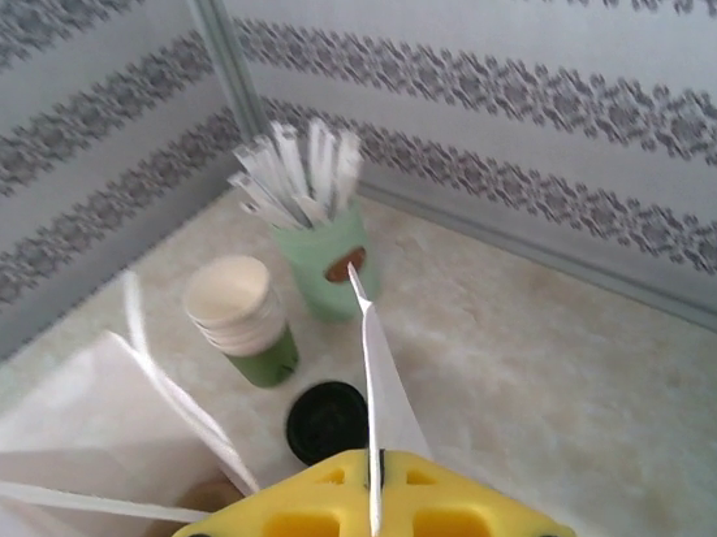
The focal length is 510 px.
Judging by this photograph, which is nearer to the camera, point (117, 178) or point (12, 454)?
point (12, 454)

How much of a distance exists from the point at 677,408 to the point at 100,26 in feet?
2.804

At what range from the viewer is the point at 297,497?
7.2cm

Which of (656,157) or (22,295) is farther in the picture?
(22,295)

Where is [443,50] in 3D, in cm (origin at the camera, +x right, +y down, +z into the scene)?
(9.9, -25.5, 60.2)

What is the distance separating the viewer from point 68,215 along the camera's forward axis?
78.0 cm

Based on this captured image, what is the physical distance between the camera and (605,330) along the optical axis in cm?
56.9

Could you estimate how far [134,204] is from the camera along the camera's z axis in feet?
2.806

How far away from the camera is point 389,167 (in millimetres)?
805

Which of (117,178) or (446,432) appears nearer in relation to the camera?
(446,432)

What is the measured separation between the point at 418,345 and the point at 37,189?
0.576 metres

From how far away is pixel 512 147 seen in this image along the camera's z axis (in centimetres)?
62.5

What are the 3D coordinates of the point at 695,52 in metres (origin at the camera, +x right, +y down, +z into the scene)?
(0.290, -0.186, 0.433)

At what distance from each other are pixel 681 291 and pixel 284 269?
1.685 ft

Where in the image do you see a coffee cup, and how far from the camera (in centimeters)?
(327, 420), 54.0 centimeters

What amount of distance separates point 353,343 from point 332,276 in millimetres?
92

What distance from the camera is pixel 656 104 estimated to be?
480mm

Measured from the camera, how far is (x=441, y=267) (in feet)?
2.255
